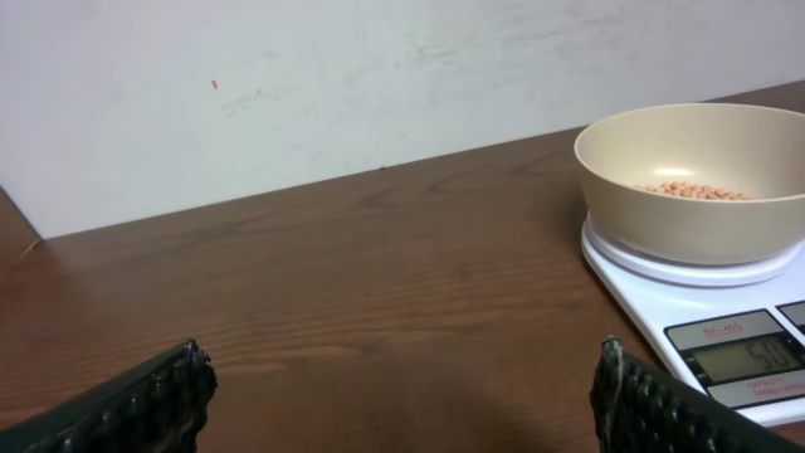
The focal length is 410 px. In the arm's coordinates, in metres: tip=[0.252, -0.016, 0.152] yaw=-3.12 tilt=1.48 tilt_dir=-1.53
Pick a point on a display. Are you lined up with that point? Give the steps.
Display: pixel (759, 356)
Going straight down, the gripper lands: below the picture
Gap right in the picture ≈ 0.181 m
Gap up in the picture ≈ 0.097 m
Picture right, in the arm's axes = (cos(yaw), sin(yaw)) = (cos(-3.12), sin(-3.12)) = (-1.000, -0.022)
Picture up, in the arm's axes = (-sin(yaw), cos(yaw)) = (0.022, -1.000)
Move = gap right · picture right + gap up · picture up = 0.181 · (-1.000, -0.022) + 0.097 · (0.022, -1.000) = (-0.179, -0.101) m
Target = tip + move = (0.252, -0.016) + (-0.179, -0.101) = (0.073, -0.117) m
Length of the move = √((-0.179)² + (-0.101)²) = 0.206 m
Lined up (within 0.02 m)? 0.206 ≥ 0.02, so no
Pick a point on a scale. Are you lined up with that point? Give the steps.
Scale: pixel (717, 315)
Going straight down, the gripper lands: below the picture
Gap right in the picture ≈ 0.177 m
Gap up in the picture ≈ 0.127 m
Picture right, in the arm's axes = (cos(yaw), sin(yaw)) = (cos(-3.12), sin(-3.12)) = (-1.000, -0.022)
Picture up, in the arm's axes = (-sin(yaw), cos(yaw)) = (0.022, -1.000)
Move = gap right · picture right + gap up · picture up = 0.177 · (-1.000, -0.022) + 0.127 · (0.022, -1.000) = (-0.174, -0.131) m
Target = tip + move = (0.252, -0.016) + (-0.174, -0.131) = (0.078, -0.147) m
Length of the move = √((-0.174)² + (-0.131)²) = 0.218 m
Lined up (within 0.02 m)? 0.218 ≥ 0.02, so no
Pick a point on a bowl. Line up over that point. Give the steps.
Bowl: pixel (722, 145)
Going straight down, the gripper lands: below the picture
Gap right in the picture ≈ 0.252 m
Gap up in the picture ≈ 0.259 m
Picture right, in the arm's axes = (cos(yaw), sin(yaw)) = (cos(-3.12), sin(-3.12)) = (-1.000, -0.022)
Picture up, in the arm's axes = (-sin(yaw), cos(yaw)) = (0.022, -1.000)
Move = gap right · picture right + gap up · picture up = 0.252 · (-1.000, -0.022) + 0.259 · (0.022, -1.000) = (-0.246, -0.265) m
Target = tip + move = (0.252, -0.016) + (-0.246, -0.265) = (0.006, -0.281) m
Length of the move = √((-0.246)² + (-0.265)²) = 0.362 m
Lined up before the move (within 0.02 m)? 0.362 ≥ 0.02, so no
